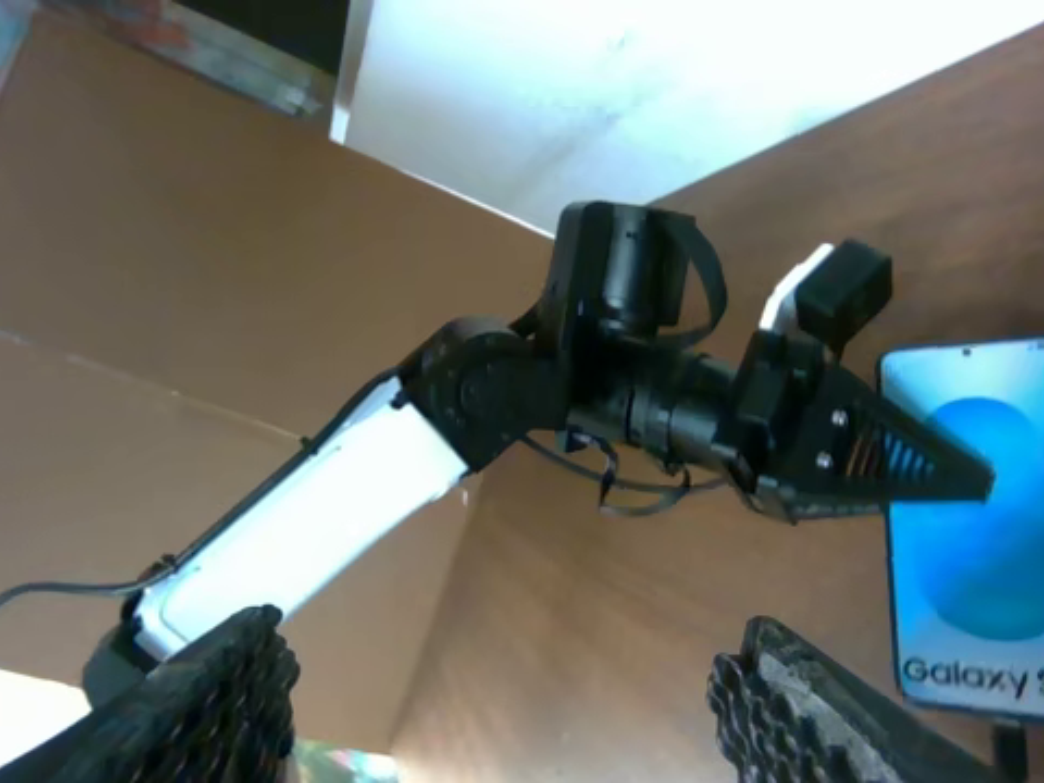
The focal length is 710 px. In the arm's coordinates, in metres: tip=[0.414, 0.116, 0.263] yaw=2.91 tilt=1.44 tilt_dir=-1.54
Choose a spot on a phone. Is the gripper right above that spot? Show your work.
Phone: pixel (999, 523)
Spot straight below the gripper: right of the picture
Gap right in the picture ≈ -0.040 m
Gap up in the picture ≈ 0.143 m
Picture right, in the arm's axes = (cos(yaw), sin(yaw)) = (cos(2.91), sin(2.91)) = (-0.973, 0.230)
Picture up, in the arm's axes = (-sin(yaw), cos(yaw)) = (-0.230, -0.973)
Move = gap right × picture right + gap up × picture up = -0.040 × (-0.973, 0.230) + 0.143 × (-0.230, -0.973) = (0.006, -0.148) m
Goal = tip + move = (0.414, 0.116) + (0.006, -0.148) = (0.420, -0.032) m
Length of the move = √(0.006² + (-0.148)²) = 0.148 m
Lined up (within 0.02 m)? 0.148 ≥ 0.02, so no
